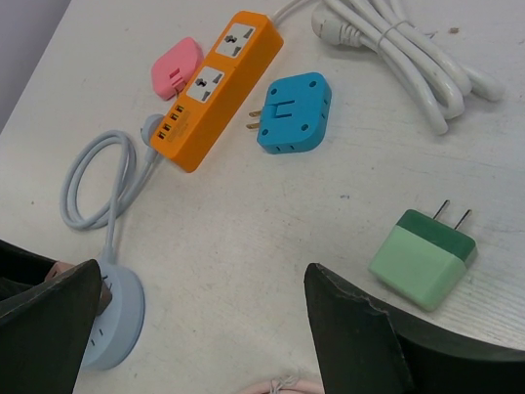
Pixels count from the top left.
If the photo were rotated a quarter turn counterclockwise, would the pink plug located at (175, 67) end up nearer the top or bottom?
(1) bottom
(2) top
1
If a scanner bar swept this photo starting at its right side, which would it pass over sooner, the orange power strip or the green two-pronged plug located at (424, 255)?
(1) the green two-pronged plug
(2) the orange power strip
1
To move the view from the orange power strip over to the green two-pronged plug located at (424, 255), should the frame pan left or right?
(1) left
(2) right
2
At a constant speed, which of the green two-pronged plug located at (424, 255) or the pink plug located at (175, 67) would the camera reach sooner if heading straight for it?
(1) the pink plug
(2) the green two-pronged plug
2
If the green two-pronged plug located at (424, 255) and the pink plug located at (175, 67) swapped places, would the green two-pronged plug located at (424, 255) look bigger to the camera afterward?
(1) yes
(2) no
2
